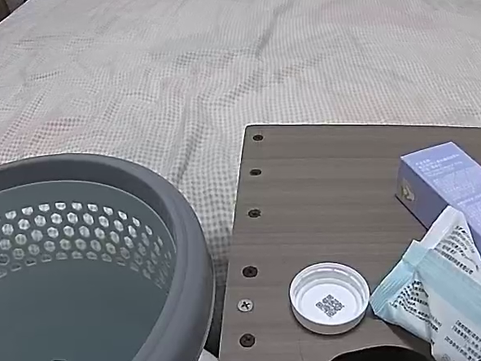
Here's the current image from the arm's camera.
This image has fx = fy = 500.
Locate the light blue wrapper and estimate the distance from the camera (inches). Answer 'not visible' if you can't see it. (465, 315), 8.0 in
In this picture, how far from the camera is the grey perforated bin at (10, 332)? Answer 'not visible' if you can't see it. Roughly 15.2 in
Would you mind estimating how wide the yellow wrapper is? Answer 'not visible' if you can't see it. not visible
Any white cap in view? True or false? True
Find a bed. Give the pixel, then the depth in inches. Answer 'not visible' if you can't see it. (270, 46), 28.1 in
